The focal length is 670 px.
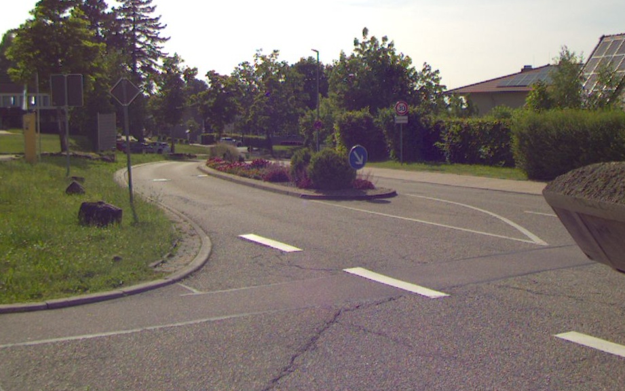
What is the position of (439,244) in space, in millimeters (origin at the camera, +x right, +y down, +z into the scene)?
(1779, 649, 9541)

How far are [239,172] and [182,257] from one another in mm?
15079

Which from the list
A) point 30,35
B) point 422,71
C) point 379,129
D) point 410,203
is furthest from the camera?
point 422,71

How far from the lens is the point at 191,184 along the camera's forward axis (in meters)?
19.5

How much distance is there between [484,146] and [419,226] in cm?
2123

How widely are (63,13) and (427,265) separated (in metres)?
31.9

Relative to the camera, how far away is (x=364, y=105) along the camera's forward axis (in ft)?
133

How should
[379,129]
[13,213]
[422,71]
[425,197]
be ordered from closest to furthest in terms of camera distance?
[13,213] < [425,197] < [379,129] < [422,71]

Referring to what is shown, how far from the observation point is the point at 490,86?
70.6 m

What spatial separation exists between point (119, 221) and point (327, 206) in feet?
16.3

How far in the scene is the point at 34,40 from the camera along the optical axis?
32.8 metres

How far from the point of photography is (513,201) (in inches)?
593

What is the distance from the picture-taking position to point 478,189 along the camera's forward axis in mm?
18519

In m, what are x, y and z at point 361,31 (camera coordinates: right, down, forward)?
(3.36, -10.86, 45.60)

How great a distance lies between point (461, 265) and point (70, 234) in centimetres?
497

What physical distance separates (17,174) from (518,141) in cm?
1550

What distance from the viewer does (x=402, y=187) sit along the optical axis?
61.1ft

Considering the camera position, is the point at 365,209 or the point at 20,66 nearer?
the point at 365,209

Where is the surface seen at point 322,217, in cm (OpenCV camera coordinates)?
(16, 38, 1236)

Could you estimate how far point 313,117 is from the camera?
156 feet

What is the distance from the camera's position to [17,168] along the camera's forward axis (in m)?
18.7

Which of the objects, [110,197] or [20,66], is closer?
[110,197]

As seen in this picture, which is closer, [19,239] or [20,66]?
[19,239]
